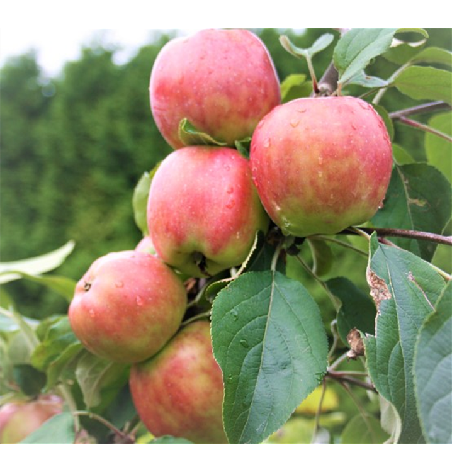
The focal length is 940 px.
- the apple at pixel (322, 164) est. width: 2.9 in.
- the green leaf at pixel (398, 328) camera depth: 17.4 in.
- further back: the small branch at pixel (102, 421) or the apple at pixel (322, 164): The small branch.
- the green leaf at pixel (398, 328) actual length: 3.6 in.
